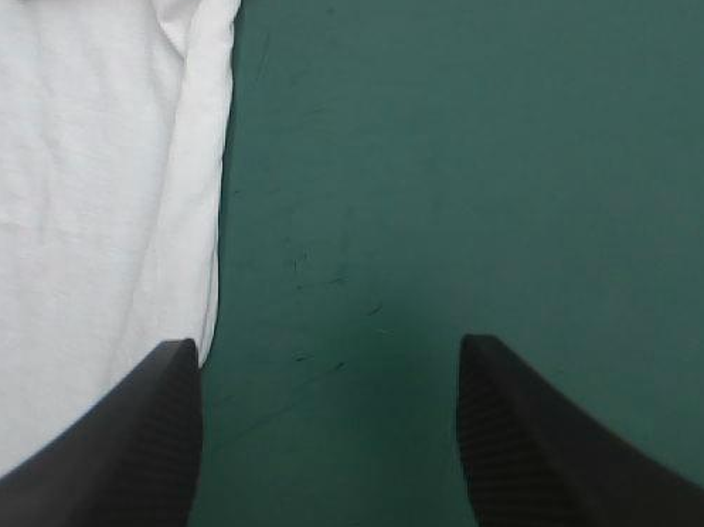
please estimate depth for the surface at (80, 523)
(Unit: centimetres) 7.0 cm
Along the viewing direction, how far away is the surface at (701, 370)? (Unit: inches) 13.2 in
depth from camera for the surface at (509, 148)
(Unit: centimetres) 34.8 cm
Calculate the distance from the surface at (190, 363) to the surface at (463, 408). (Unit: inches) 1.8 in
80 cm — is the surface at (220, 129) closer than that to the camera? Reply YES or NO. YES
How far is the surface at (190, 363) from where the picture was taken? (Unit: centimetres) 11.3 cm
